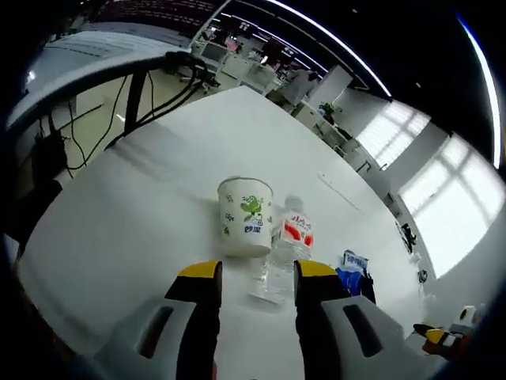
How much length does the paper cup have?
about 9.0cm
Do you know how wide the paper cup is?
about 5.7cm
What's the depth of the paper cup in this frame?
about 18.0cm
